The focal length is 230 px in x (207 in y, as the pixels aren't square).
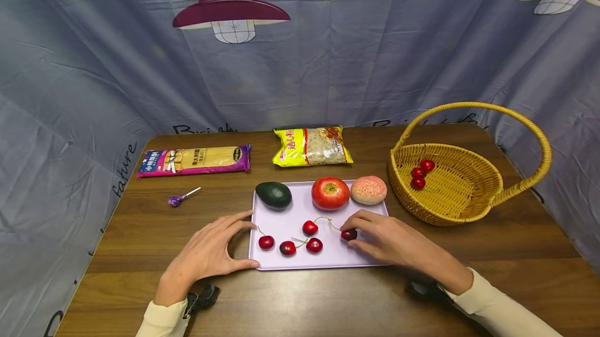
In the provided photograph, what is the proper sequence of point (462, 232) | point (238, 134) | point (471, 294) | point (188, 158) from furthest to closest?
point (238, 134) → point (188, 158) → point (462, 232) → point (471, 294)

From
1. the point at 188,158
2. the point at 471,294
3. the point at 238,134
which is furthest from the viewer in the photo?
the point at 238,134

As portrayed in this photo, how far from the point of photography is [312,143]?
2.035ft

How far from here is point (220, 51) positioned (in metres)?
0.466

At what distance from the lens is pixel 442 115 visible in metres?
0.688

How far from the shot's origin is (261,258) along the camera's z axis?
0.476 m

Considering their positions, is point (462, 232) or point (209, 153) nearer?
point (462, 232)

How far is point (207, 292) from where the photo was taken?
419mm

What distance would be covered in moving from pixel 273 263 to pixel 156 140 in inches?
21.07

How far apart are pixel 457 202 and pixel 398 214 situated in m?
0.152

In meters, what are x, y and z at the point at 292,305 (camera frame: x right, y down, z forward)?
(-0.014, 0.280, 0.429)

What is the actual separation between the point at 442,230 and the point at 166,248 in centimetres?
59.9

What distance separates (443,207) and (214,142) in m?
0.618

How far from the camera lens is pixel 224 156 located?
612 millimetres

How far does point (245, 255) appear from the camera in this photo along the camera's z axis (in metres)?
0.474

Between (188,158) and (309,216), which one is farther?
(188,158)

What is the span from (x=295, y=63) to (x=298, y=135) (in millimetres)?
195

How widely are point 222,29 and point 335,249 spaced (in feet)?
1.729

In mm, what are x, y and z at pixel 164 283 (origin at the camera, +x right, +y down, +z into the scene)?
(-223, 210, 380)

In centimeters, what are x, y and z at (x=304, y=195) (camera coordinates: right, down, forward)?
(1.0, 7.3, 56.4)

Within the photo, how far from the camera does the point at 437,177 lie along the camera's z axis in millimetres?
582

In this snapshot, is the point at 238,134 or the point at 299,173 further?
the point at 238,134

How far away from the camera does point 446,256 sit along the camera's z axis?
0.367m
